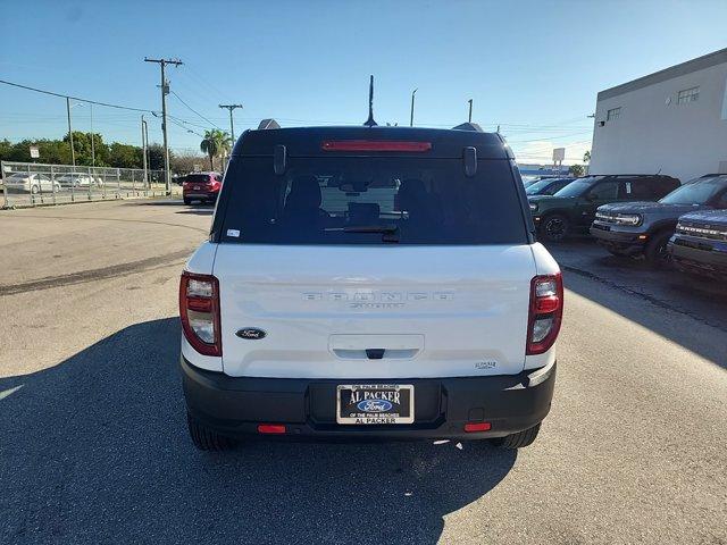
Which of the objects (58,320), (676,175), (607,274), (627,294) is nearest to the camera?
(58,320)

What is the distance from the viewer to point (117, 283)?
7.88 metres

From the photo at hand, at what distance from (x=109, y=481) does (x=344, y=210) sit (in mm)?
2027

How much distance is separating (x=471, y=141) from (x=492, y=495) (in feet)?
6.29

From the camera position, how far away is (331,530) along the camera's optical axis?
241 cm

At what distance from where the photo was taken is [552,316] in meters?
2.47

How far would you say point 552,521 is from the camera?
2.49m

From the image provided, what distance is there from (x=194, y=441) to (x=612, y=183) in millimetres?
13205

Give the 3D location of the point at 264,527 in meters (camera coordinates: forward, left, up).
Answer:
(2.43, 0.49, -1.25)

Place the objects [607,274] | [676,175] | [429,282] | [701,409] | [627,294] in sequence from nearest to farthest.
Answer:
[429,282] → [701,409] → [627,294] → [607,274] → [676,175]

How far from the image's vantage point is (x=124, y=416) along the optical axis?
3521 millimetres

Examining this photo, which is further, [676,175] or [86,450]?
[676,175]

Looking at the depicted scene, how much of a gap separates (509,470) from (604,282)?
21.8 feet

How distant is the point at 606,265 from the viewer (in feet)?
33.7

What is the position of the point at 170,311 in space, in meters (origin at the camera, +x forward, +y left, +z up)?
(6.27, 2.44, -0.50)

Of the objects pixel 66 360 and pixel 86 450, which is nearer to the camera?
pixel 86 450

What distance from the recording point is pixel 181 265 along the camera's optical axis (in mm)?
9531

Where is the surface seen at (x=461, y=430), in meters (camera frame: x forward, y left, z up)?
(2.41, -0.48, -0.77)

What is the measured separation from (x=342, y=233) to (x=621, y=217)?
902cm

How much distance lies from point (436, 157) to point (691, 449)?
253 centimetres

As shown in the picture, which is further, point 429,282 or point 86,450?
point 86,450

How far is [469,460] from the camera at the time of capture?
3027mm

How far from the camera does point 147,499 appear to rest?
8.61 feet
